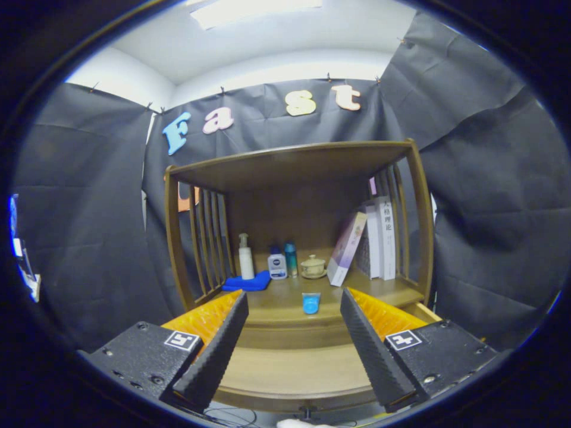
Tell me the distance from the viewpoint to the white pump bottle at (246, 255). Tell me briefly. 25.9 in from the camera.
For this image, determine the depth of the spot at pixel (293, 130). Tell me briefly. Roughly 45.7 in.
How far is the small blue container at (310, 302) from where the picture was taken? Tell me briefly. I'd say 15.2 in.
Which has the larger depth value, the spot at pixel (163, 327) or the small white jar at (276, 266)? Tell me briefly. The small white jar at (276, 266), by depth.
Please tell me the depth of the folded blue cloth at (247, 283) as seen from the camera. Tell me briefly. Its depth is about 22.5 in.
